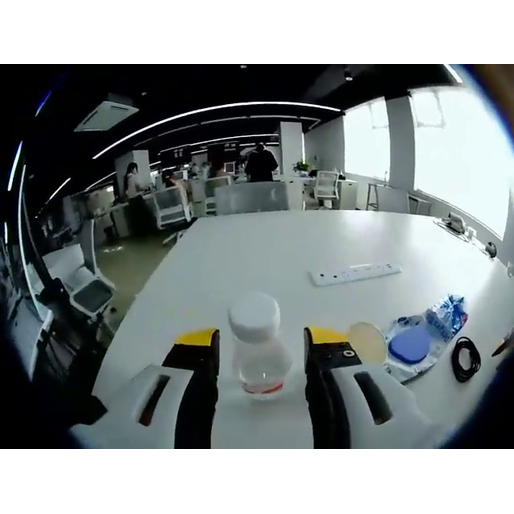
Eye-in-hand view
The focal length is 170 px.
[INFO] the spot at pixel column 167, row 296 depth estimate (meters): 0.4
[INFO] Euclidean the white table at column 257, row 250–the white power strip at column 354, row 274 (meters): 0.3
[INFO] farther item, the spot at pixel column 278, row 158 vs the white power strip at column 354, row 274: spot at pixel column 278, row 158
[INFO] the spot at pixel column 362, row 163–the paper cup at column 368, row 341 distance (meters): 4.1
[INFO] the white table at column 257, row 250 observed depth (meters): 0.5
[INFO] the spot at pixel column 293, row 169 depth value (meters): 3.3
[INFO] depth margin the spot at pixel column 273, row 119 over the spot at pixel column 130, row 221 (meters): 1.4
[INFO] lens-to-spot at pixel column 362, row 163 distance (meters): 2.9
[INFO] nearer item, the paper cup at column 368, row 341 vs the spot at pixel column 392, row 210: paper cup at column 368, row 341
